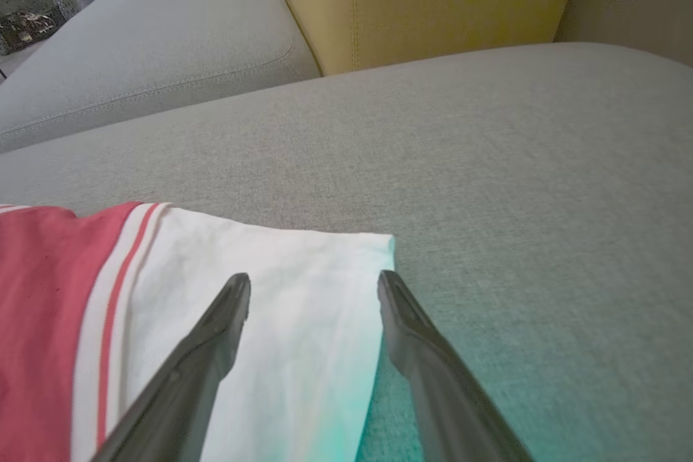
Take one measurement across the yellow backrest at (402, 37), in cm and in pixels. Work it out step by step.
Real span ≈ 34.9 cm
Endpoints: (305, 37), (554, 37)
Apparent span = 554 - 305 = 249 px
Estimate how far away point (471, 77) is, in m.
0.24
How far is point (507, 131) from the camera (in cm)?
18.4
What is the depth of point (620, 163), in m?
0.16
